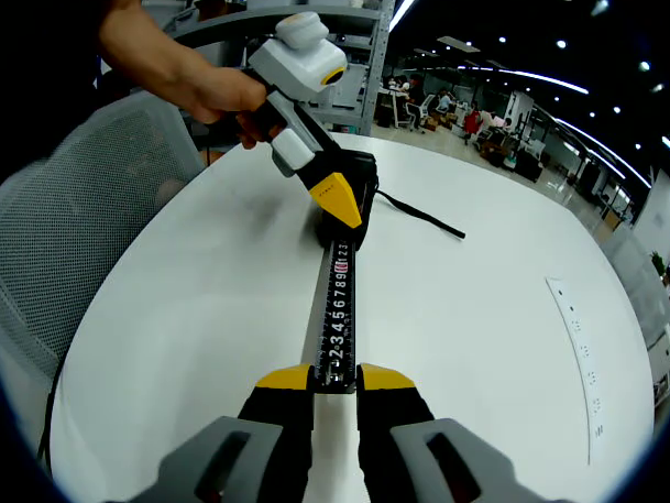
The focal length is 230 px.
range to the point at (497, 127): 351.9 centimeters
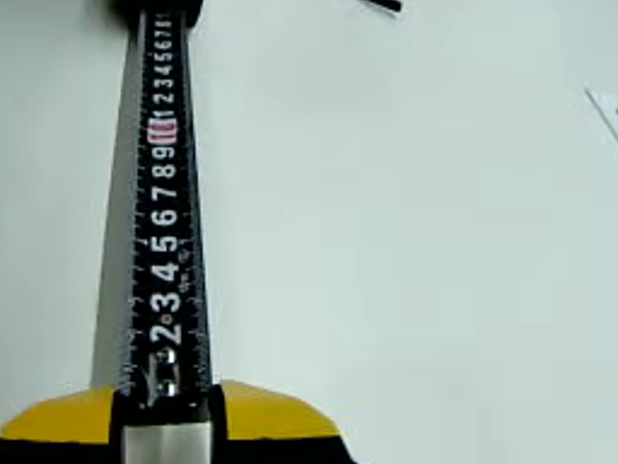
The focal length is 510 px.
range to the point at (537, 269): 22.2 centimeters
